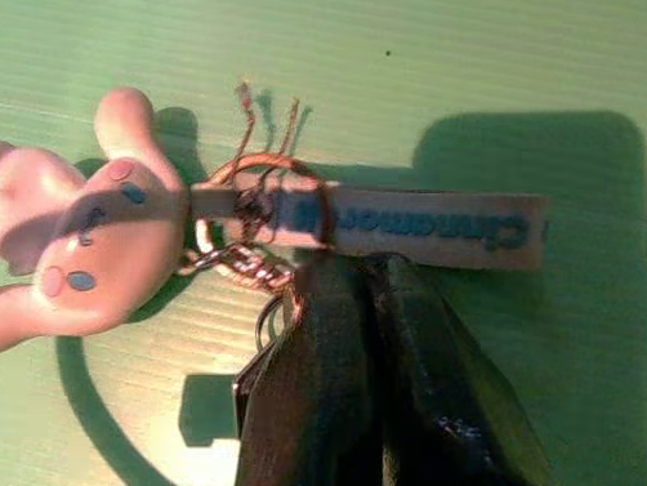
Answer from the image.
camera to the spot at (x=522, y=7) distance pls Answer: 4.9 inches
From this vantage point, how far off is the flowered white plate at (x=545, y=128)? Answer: I can't spot any flowered white plate.
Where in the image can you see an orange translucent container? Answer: I'd need a view that shows the orange translucent container, and this one doesn't.
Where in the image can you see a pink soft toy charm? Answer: (x=66, y=231)
